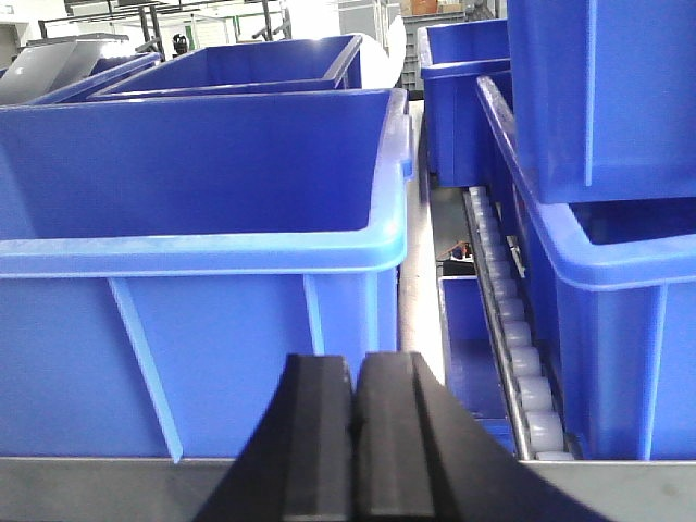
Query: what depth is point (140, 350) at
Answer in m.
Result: 0.284m.
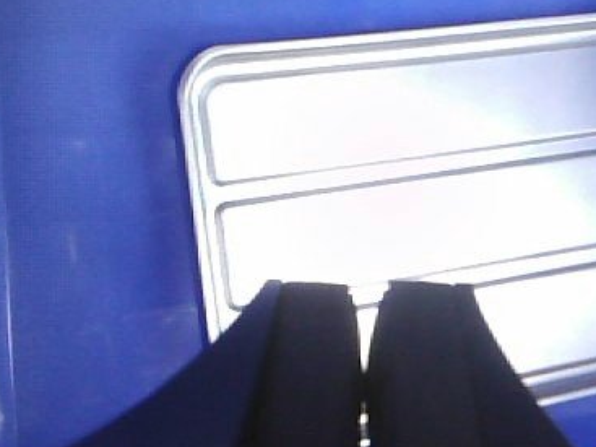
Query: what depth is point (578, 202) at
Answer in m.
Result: 0.310m.
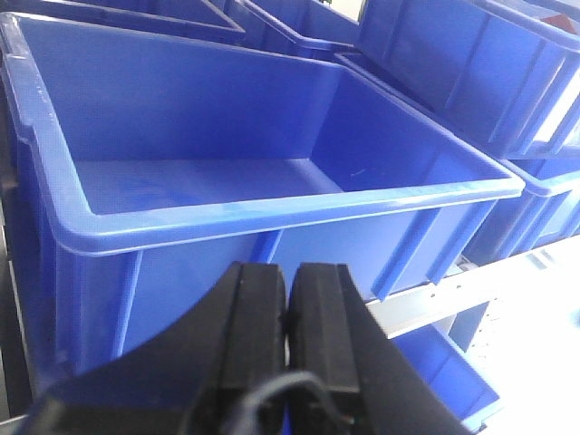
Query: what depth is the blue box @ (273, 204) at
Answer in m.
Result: 0.311m.
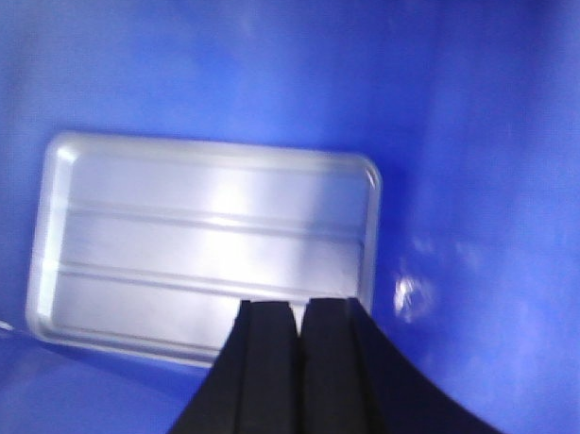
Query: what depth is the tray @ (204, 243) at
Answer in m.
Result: 0.309m.
